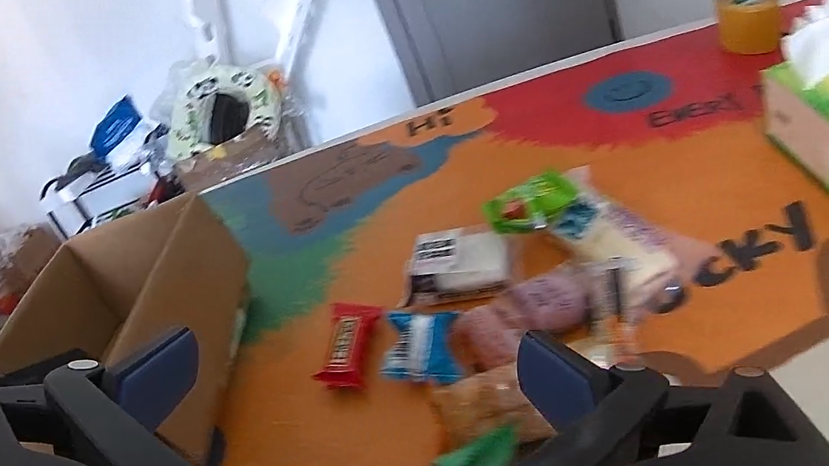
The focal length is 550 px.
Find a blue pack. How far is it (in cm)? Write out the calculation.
Position in the image: (422, 356)
Endpoints: (422, 381), (423, 313)
Size in pixels = √((423 - 422)² + (381 - 313)²) = 68 px
Actual size ≈ 3.8 cm
Distance from the camera = focal length × actual size / size in pixels = 550 × 3.8 / 68 = 30.7 cm
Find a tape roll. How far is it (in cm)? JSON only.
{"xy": [747, 16], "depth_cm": 43.8}
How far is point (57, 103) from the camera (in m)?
2.102
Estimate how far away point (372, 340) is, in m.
0.352
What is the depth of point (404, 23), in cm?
192.8
